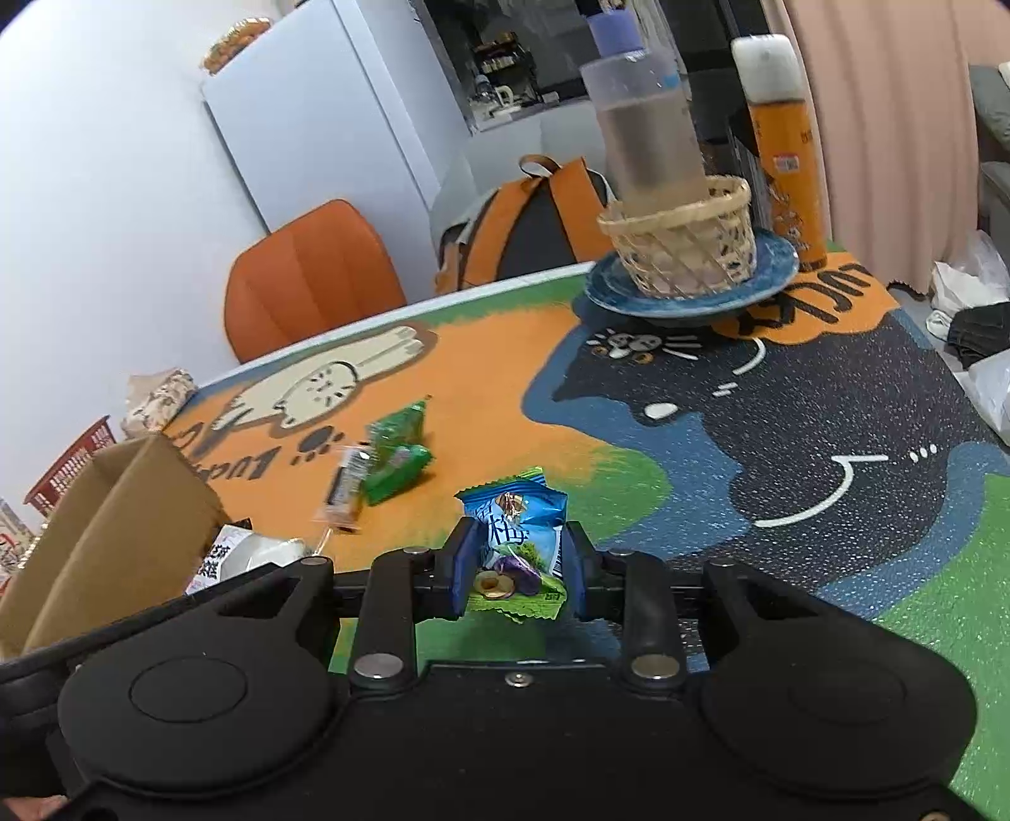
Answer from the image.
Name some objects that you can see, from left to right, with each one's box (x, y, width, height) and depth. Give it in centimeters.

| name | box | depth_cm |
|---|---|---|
| white plastic packet | [121, 368, 76, 70] | 59.7 |
| white refrigerator | [203, 0, 267, 302] | 88.6 |
| orange chair | [224, 200, 181, 163] | 105.6 |
| green candy wrapper | [362, 444, 70, 62] | 26.6 |
| green candy wrapper | [367, 397, 61, 71] | 27.6 |
| orange and black backpack | [436, 155, 177, 139] | 69.4 |
| clear plastic bottle | [581, 49, 128, 167] | 24.8 |
| blue plate | [585, 230, 214, 96] | 33.6 |
| wicker basket | [598, 176, 158, 123] | 26.7 |
| orange spray can | [732, 35, 95, 235] | 21.7 |

